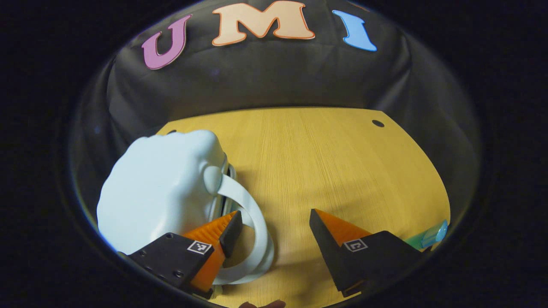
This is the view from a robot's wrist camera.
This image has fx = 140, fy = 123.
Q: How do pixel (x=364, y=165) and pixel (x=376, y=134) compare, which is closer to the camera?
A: Pixel (x=364, y=165) is closer to the camera.
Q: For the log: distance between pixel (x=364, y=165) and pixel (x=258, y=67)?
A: approx 18.7 inches
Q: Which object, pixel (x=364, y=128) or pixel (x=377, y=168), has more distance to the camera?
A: Pixel (x=364, y=128) sits farther back.
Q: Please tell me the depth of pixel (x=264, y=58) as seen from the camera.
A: Roughly 13.8 inches from the viewpoint.
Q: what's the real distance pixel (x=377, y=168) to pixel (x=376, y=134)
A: Just about 6.8 inches.
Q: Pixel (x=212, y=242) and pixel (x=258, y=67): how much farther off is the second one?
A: Pixel (x=258, y=67) sits 12.0 inches further back.
